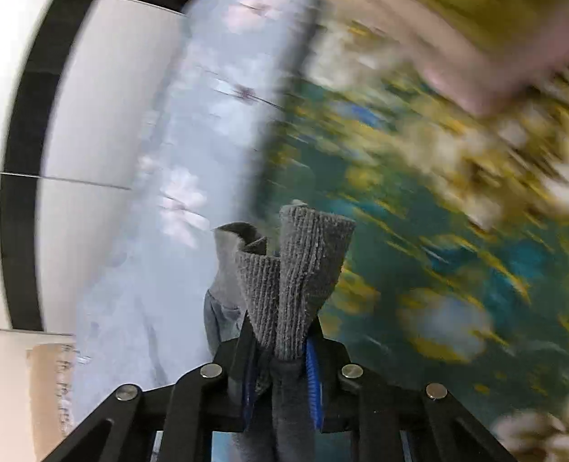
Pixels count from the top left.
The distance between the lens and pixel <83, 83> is 73.5 cm.
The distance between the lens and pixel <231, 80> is 39.4 cm.
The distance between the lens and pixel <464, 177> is 19.8 cm.
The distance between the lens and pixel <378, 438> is 5.1 cm.
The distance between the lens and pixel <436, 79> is 18.8 cm.
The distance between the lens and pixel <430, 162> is 22.2 cm.
